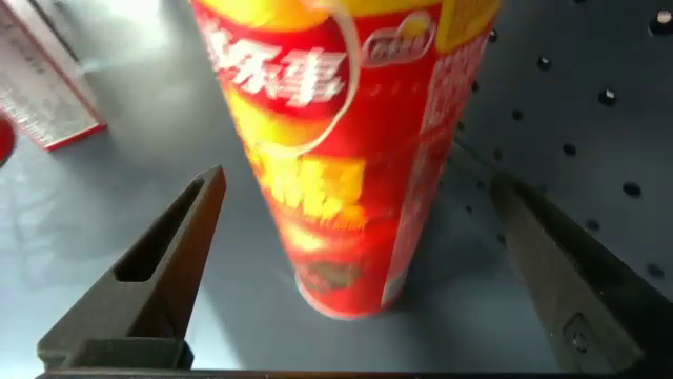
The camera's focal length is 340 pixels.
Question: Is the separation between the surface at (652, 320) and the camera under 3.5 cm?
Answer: no

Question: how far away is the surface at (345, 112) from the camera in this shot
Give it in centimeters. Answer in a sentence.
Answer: The surface at (345, 112) has a depth from the camera of 7.4 cm.

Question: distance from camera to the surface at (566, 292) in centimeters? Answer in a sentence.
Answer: The camera sees the surface at (566, 292) at a depth of 7.9 cm.

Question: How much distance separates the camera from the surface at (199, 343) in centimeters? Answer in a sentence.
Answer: From the lens, the surface at (199, 343) is about 19.4 cm away.

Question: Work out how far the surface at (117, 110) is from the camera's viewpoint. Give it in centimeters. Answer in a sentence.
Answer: The surface at (117, 110) lies at roughly 33.2 cm from the camera.

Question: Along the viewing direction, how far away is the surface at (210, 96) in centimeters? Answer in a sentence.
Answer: The surface at (210, 96) sits 33.9 cm from the camera.

